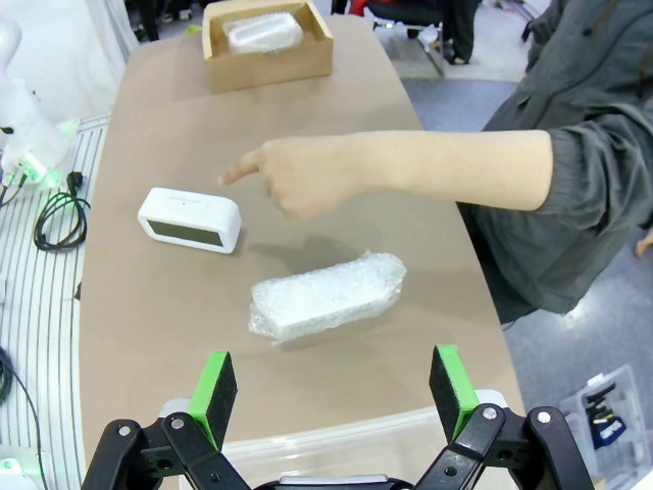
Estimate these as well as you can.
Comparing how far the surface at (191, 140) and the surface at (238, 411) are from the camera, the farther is the surface at (191, 140).
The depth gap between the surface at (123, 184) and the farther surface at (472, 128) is 133 cm.
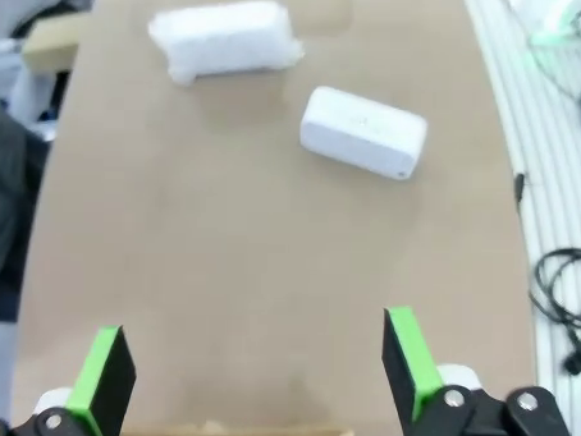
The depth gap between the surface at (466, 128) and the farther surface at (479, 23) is 24 cm.
